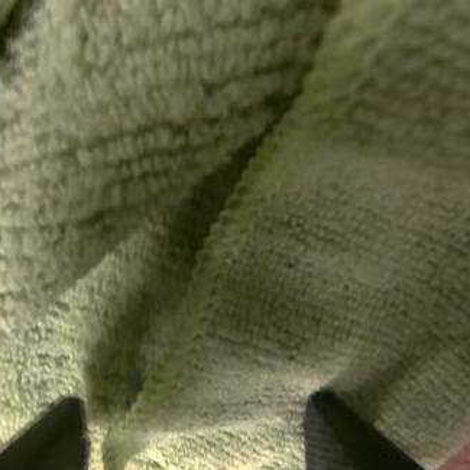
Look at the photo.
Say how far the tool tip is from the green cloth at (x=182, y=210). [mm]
47

